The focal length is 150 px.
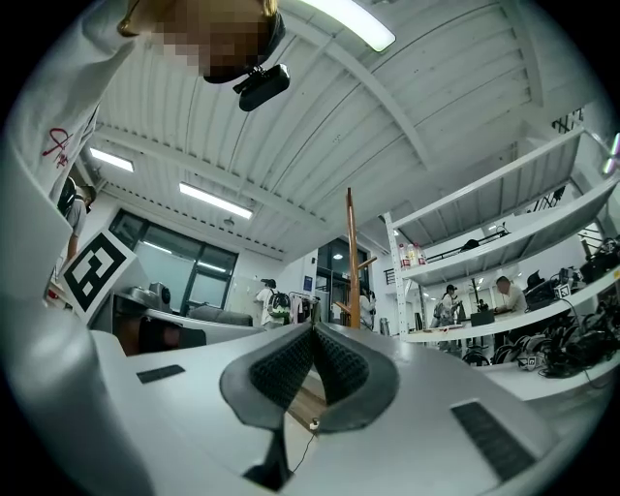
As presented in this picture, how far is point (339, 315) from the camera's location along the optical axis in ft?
16.977

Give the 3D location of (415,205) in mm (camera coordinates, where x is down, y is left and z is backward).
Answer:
(-1298, -3046, -3740)

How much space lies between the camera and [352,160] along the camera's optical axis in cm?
163.6

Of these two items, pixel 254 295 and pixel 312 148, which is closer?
pixel 312 148

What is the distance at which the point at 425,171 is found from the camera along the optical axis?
1.405 m

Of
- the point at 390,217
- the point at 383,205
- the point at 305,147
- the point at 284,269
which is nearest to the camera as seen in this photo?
the point at 390,217

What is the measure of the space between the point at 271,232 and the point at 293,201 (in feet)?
3.862

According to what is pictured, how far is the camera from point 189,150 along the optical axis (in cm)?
150.3

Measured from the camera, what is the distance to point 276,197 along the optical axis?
2238mm

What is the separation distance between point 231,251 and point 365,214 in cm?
341.1

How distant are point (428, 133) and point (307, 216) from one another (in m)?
2.095

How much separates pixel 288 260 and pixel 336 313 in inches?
113.14

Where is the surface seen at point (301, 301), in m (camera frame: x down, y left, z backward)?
(1.379, 0.284, -3.722)

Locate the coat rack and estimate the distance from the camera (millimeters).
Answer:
[354, 267], 539 millimeters

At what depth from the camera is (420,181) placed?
151.8cm

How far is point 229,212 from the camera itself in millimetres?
2741

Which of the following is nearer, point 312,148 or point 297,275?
point 312,148

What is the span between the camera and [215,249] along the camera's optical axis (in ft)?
11.239
